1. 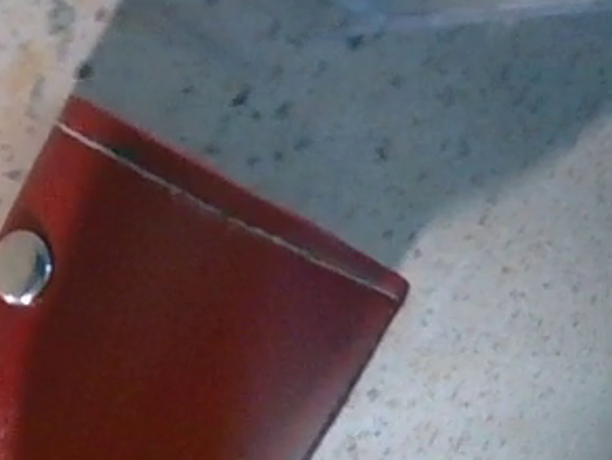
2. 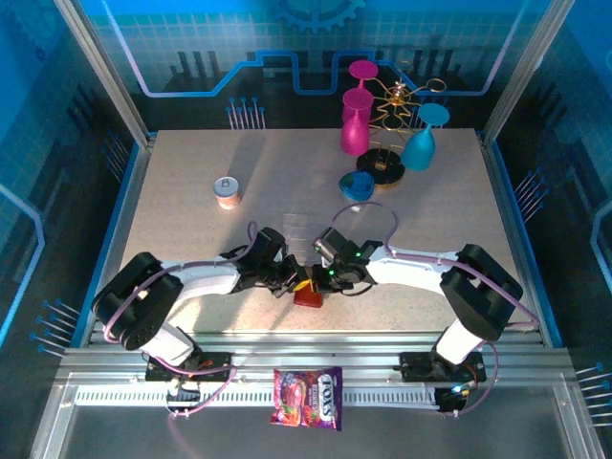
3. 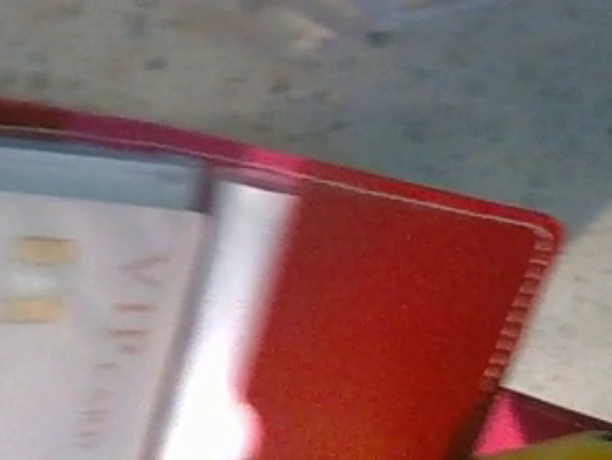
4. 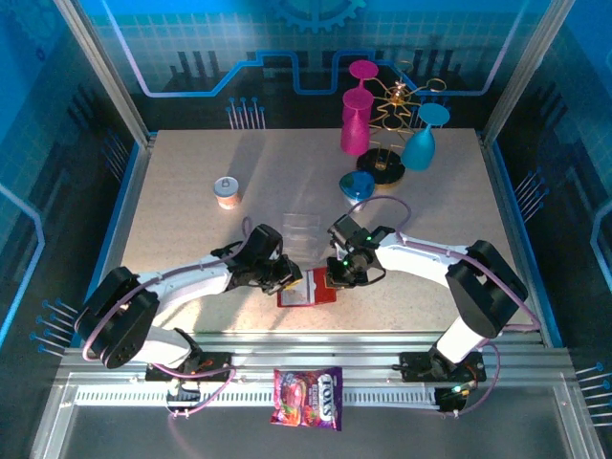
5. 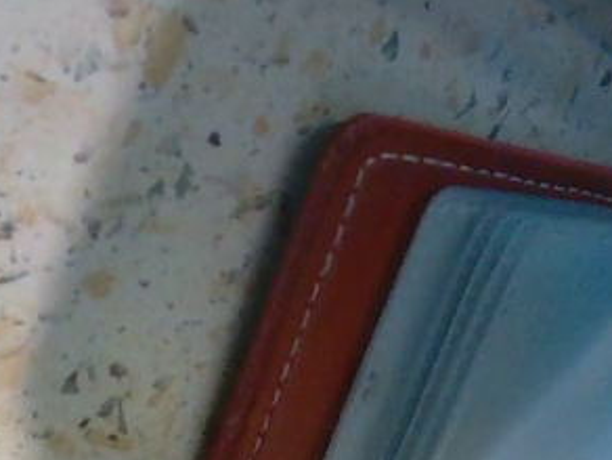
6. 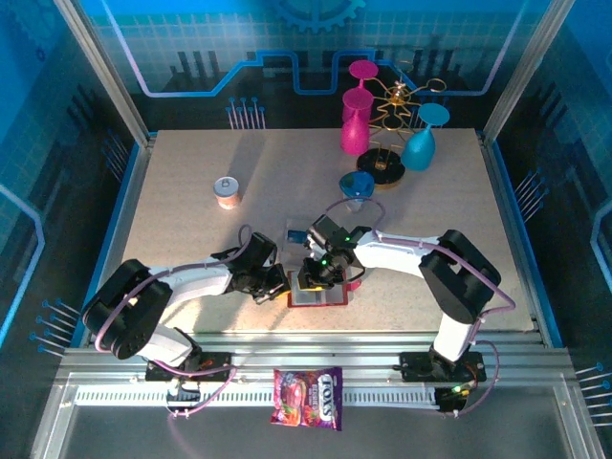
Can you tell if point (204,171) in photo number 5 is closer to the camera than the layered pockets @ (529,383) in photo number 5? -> Yes
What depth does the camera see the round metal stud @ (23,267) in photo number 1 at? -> 71 millimeters
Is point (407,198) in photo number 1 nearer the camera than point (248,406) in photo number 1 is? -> No
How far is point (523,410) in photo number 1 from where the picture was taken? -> 294 millimeters
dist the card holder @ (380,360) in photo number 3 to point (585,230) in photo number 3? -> 109 millimeters
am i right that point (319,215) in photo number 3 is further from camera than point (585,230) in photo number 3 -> No
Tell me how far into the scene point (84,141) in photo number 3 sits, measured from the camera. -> 106 millimeters
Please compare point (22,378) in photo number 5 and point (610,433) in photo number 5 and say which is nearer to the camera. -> Point (22,378) in photo number 5
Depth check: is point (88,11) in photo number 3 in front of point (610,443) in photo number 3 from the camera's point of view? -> Yes
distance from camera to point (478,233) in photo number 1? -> 188 millimeters
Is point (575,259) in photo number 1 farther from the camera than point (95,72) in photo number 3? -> Yes
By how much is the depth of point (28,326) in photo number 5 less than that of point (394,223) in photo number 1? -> 89 millimeters
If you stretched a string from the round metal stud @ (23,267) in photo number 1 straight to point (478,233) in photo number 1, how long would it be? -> 133 millimeters
